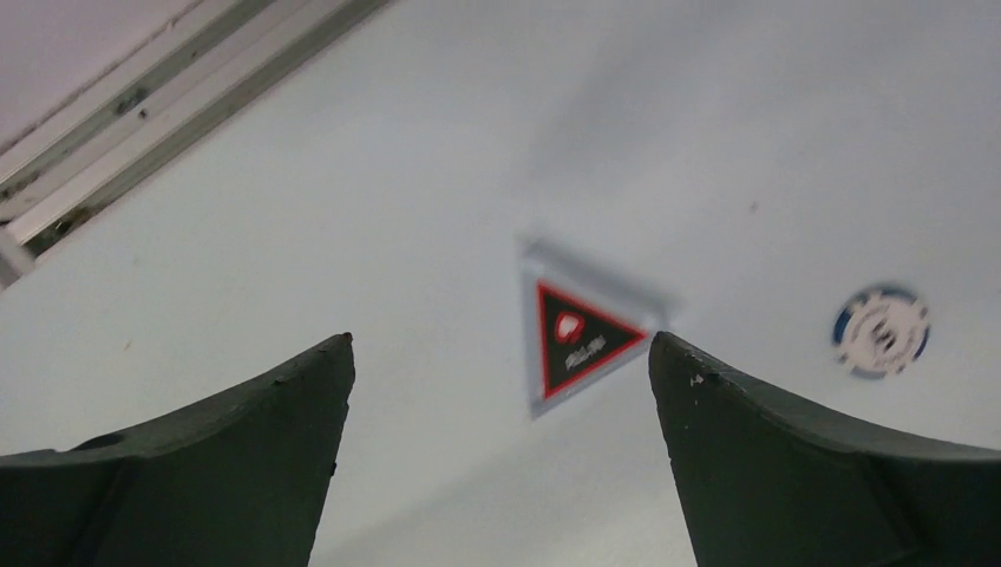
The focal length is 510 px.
Jaw opening for the blue-and-white poker chip? Answer in inches. Answer: About 1.6 in.
